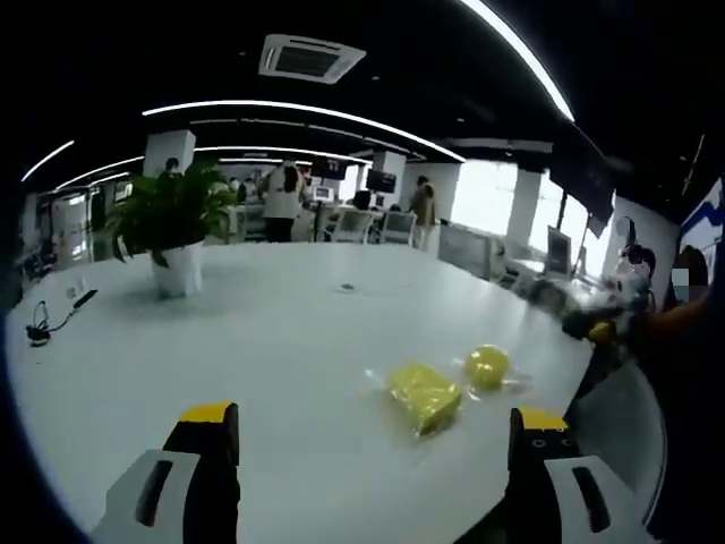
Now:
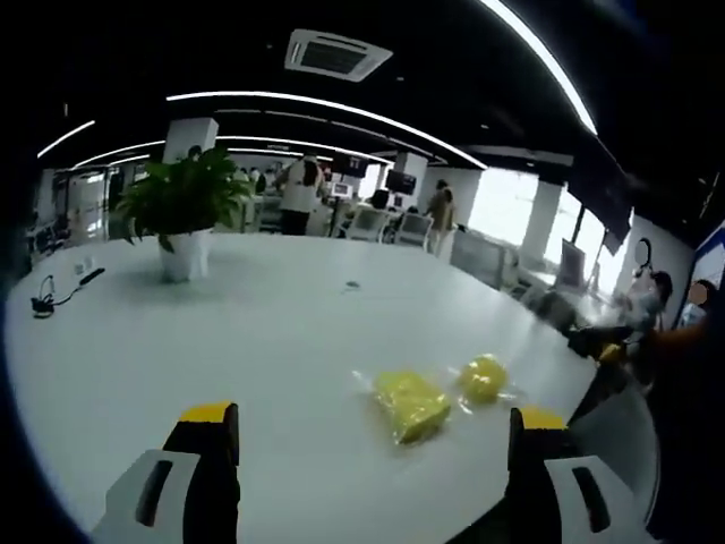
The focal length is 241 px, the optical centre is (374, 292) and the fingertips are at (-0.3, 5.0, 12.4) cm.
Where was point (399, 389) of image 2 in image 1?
[412, 383]
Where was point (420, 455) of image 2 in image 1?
[436, 445]
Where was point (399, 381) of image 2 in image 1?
[411, 375]
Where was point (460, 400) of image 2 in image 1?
[468, 388]
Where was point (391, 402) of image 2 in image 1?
[406, 397]
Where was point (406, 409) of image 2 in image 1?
[420, 402]
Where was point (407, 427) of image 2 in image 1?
[423, 419]
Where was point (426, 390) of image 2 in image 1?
[438, 381]
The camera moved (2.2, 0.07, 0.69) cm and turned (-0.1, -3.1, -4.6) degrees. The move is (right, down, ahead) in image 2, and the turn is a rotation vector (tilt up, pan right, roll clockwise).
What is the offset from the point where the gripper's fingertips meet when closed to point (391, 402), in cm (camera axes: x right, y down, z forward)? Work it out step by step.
Match in image 1: (406, 397)
Lens distortion: small
With the camera's turn undone = (406, 397) rotated by (0.1, 3.1, 4.6) degrees = (411, 400)
Parallax in x = 411 - 391 = 20 px
Pixels from centre = 411 - 374 = 37 px
Depth = (focal length * move right - pixels from centre * move ahead) / parallax = (241 * 2.2 - 37 * 0.69) / 20 = (530.2 - 25.53) / 20 = 504.67 / 20 = 25.2 cm
Right of the camera ~ 1.9 cm
Down from the camera ~ 12.5 cm
From the fingertips = (right, down, depth) - fingertips = (1.9, 12.5, 25.2) - (-0.3, 5.0, 12.4) = (2.2, 7.5, 12.8) cm
Is that point where the fingertips would close? no
